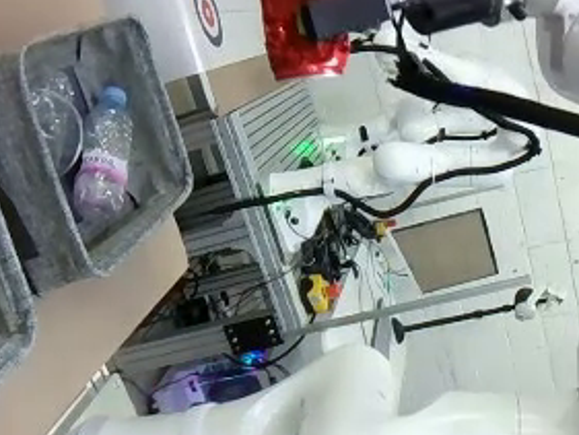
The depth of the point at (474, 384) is 370.7 centimetres.
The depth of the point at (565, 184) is 332.8 centimetres.
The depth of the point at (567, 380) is 360.4 centimetres.
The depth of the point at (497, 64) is 327.7 centimetres.
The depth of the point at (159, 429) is 86.9 centimetres.
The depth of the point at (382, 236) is 278.9 centimetres.
